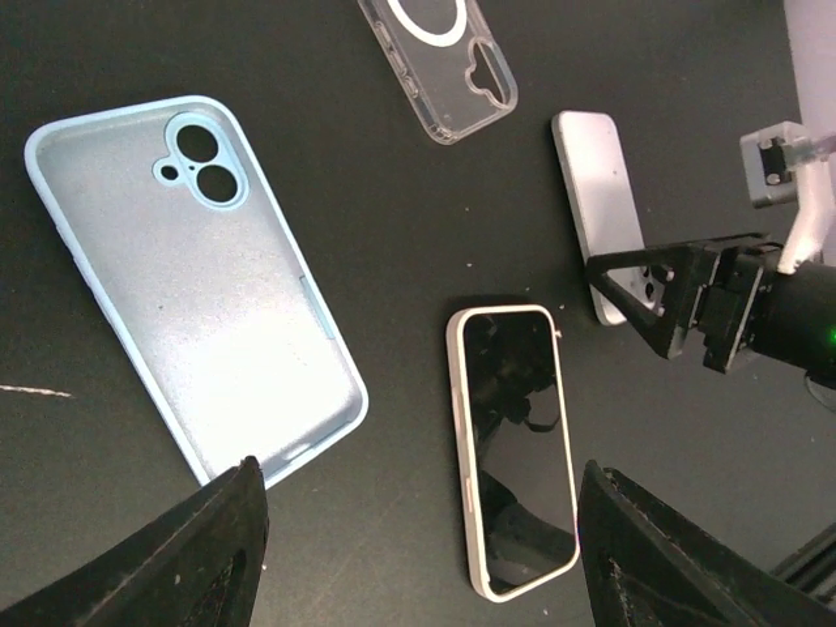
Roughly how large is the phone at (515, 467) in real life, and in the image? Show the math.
Physical size ≈ 15.1 cm
Opposite edges: (499, 307), (528, 590)
Size in pixels = √((528 - 499)² + (590 - 307)²) = 284 px
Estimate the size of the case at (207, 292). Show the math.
Physical size ≈ 15.3 cm
Opposite edges: (113, 110), (298, 466)
Size in pixels = √((298 - 113)² + (466 - 110)²) = 401 px
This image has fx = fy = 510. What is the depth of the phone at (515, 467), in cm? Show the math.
Depth = focal length · physical size / size in pixels = 510 · 15.1 / 284 = 27.1 cm
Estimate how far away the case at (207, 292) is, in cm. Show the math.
Depth = focal length · physical size / size in pixels = 510 · 15.3 / 401 = 19.5 cm
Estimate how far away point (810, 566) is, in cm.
50.2
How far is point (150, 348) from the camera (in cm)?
18.8
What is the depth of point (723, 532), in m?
0.410
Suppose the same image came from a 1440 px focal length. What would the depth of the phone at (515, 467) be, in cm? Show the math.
Depth = focal length · physical size / size in pixels = 1440 · 15.1 / 284 = 76.6 cm
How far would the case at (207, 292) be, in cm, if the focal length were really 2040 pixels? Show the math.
Depth = focal length · physical size / size in pixels = 2040 · 15.3 / 401 = 77.8 cm
